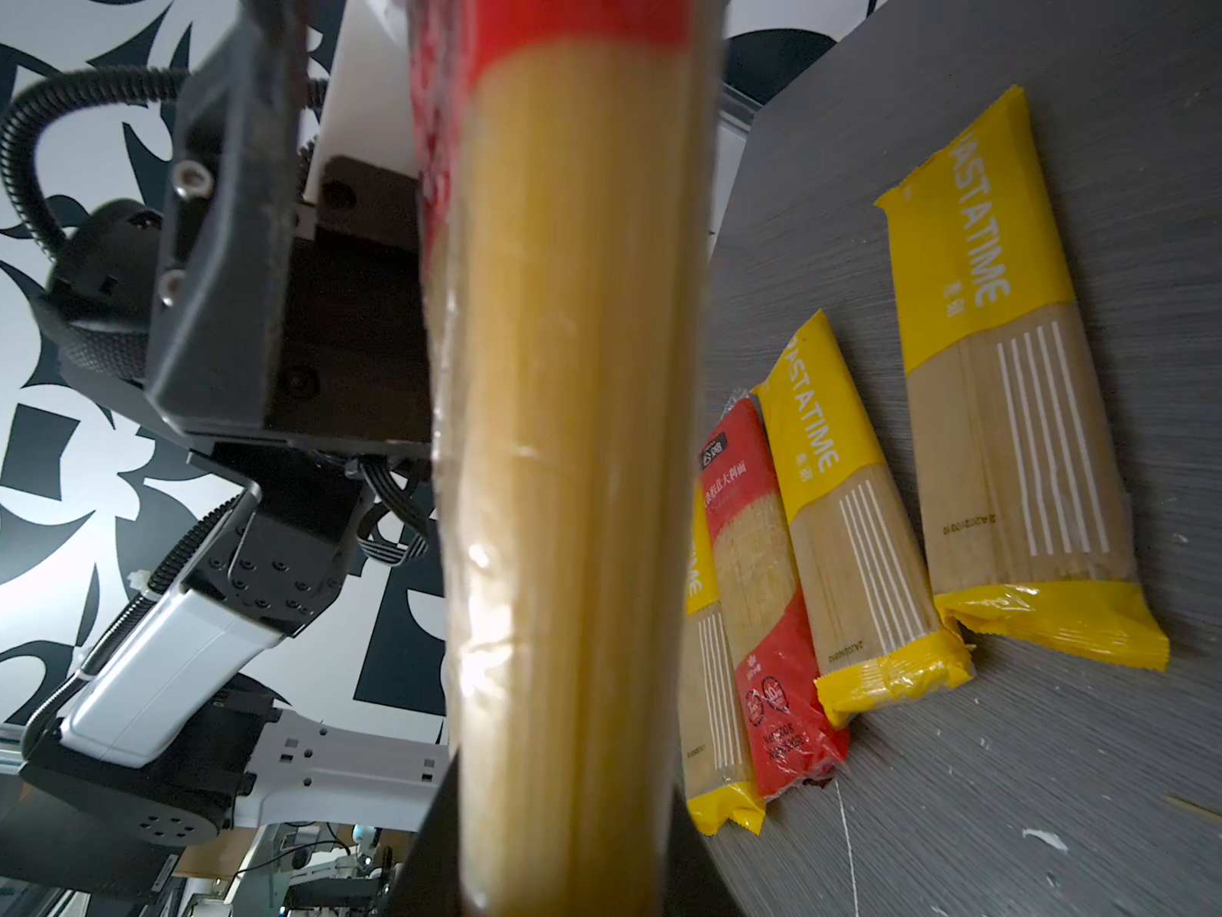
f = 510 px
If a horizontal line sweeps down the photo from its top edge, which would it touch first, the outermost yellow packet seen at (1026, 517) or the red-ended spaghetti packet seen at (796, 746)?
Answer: The outermost yellow packet.
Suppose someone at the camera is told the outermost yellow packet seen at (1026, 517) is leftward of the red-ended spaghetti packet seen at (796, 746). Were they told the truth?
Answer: No.
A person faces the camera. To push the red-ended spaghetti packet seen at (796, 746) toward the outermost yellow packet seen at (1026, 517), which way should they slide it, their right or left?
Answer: Left.
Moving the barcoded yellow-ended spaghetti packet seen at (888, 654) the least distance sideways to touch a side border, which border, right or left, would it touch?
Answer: Right.
